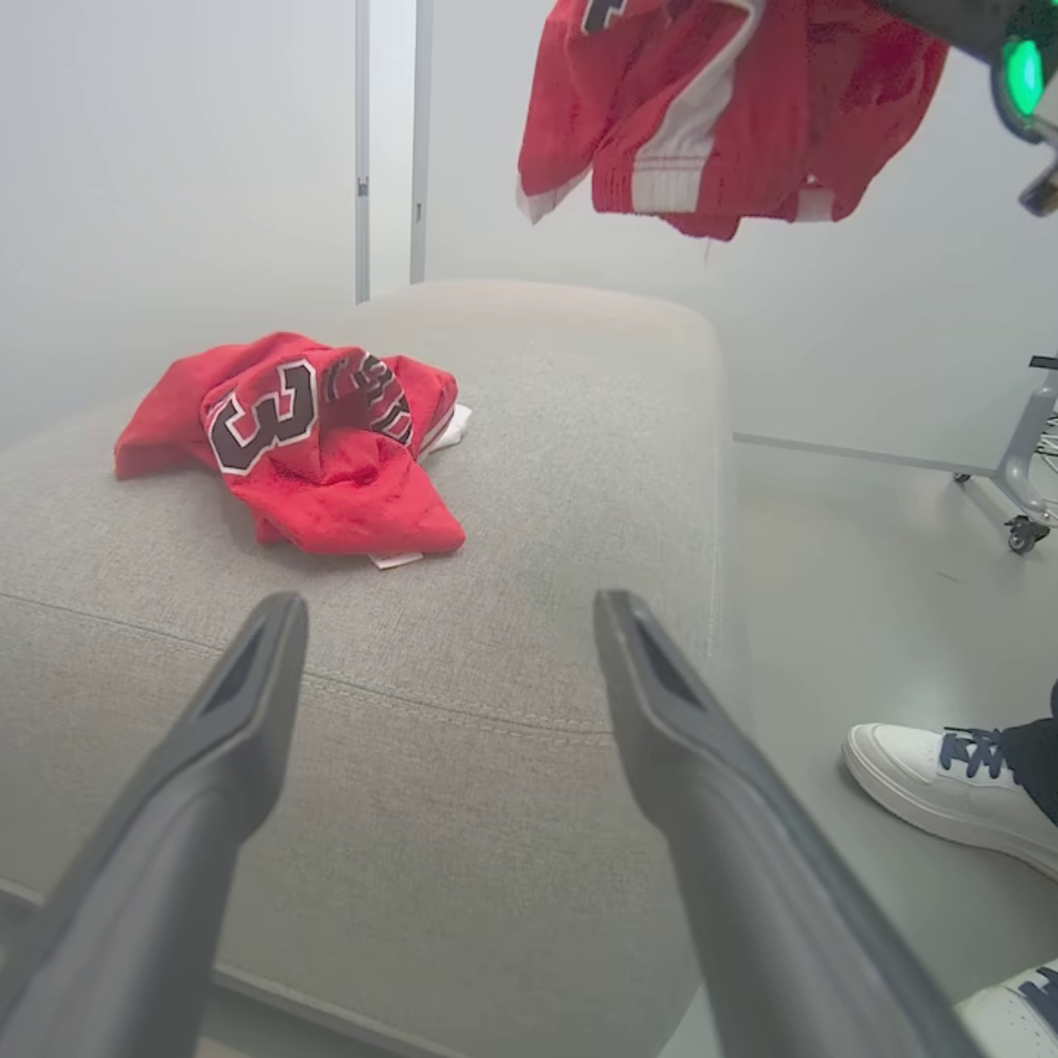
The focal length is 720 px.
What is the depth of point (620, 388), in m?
0.598
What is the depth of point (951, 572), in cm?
104.1
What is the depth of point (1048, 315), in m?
1.041
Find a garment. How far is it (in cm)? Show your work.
Location: (309, 416)
Edge pixels: (280, 538), (321, 344)
Size in pixels = √((321 − 280)² + (538 − 344)²) = 198 px
Real size ≈ 9.6 cm
Distance = focal length × real size ÷ size in pixels = 720 × 9.6 ÷ 198 = 34.9 cm
